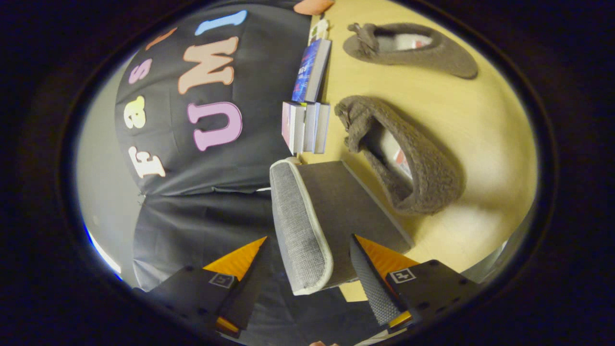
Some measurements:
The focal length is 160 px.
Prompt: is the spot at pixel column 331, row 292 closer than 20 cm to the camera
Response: no

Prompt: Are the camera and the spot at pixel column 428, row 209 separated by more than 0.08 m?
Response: yes

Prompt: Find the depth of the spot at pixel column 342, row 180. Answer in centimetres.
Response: 28.9 cm

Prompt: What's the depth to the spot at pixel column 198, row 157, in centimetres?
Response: 79.2 cm

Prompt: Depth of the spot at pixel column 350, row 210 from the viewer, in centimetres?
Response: 22.5 cm

